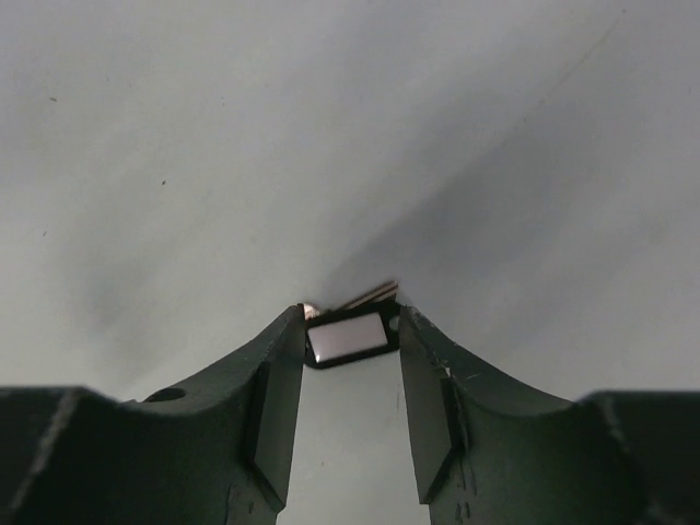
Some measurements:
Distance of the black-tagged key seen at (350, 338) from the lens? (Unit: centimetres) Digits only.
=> 18
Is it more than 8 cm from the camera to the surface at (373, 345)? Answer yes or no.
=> yes
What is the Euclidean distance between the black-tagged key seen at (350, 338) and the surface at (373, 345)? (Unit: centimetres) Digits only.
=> 1
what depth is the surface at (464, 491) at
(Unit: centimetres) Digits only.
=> 7
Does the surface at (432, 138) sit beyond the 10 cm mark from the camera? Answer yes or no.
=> yes
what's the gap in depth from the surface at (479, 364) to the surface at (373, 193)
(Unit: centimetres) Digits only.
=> 8
